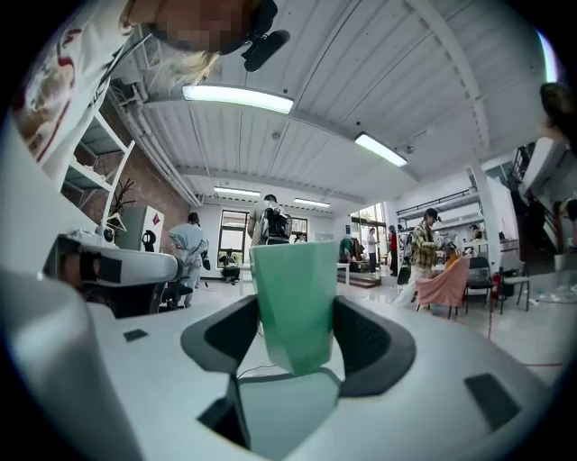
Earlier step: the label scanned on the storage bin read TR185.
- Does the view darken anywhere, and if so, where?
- Yes, it goes black at the corners, as with a fisheye lens.
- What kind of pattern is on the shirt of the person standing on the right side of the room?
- A plaid or checked pattern
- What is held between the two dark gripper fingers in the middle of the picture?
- It is a pale green, tapered object that looks like a cup.
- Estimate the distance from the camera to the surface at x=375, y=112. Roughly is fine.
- Along the camera's viewing axis, the surface at x=375, y=112 is 1.4 m out.
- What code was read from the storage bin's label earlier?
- The storage bin's label read TR185.
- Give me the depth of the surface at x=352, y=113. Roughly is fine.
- The surface at x=352, y=113 appears at a camera distance of 1.5 m.
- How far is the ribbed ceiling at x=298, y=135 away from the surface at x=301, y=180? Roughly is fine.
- The vector from the ribbed ceiling at x=298, y=135 to the surface at x=301, y=180 has a length of 1.5 m.
